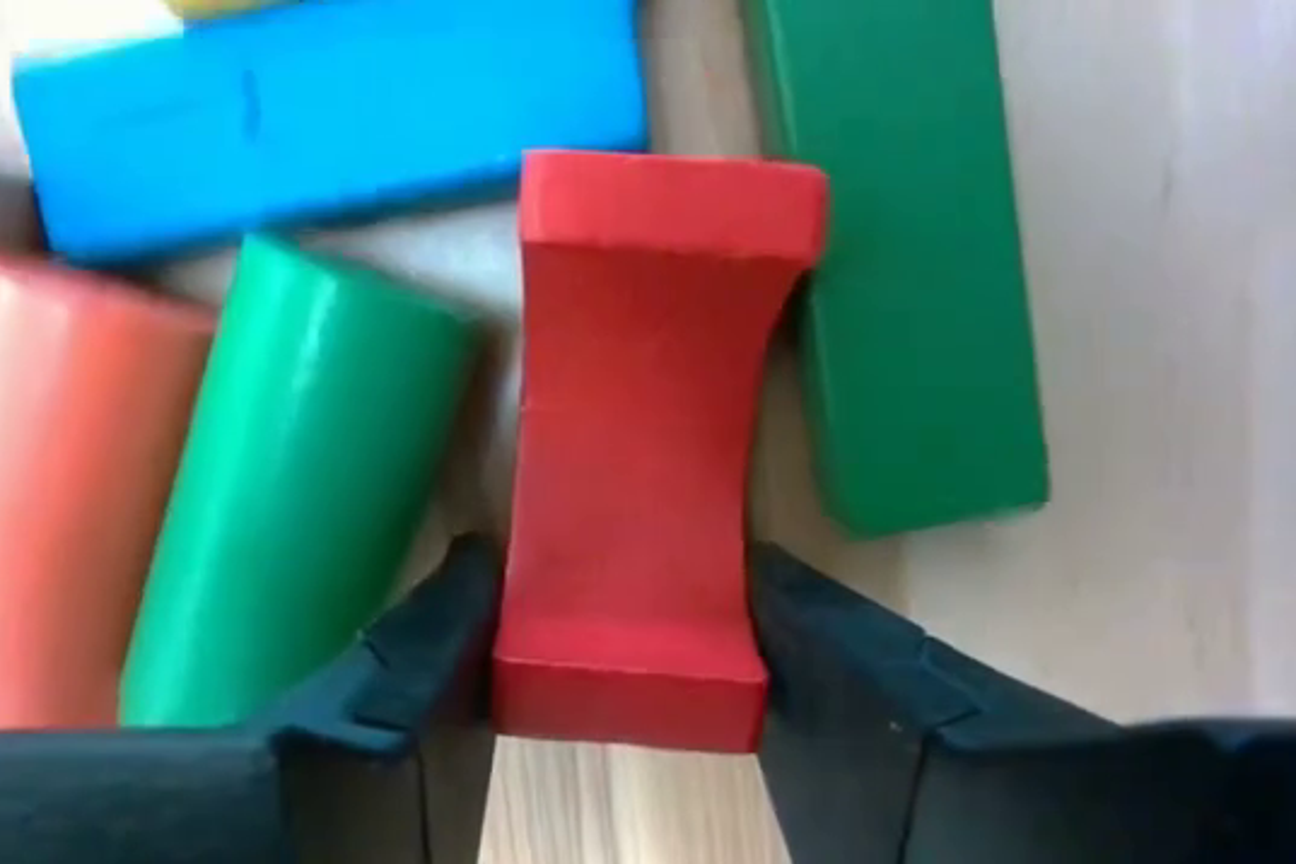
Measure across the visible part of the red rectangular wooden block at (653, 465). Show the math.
Physical size ≈ 6.1 cm
Opposite edges: (634, 743), (676, 158)
Apparent size = √((676 - 634)² + (743 - 158)²) = 587 px
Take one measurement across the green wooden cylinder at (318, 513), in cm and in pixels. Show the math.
Physical size ≈ 2.7 cm
Opposite edges: (180, 475), (411, 539)
Apparent size = √((411 - 180)² + (539 - 475)²) = 240 px
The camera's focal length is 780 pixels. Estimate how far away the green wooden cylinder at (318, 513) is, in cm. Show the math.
Depth = focal length × physical size / apparent size = 780 × 2.7 / 240 = 8.8 cm
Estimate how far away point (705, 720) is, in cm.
8.6
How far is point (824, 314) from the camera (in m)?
0.09
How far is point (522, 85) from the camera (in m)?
0.09
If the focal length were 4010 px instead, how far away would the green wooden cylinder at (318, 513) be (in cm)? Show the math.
Depth = focal length × physical size / apparent size = 4010 × 2.7 / 240 = 45.1 cm
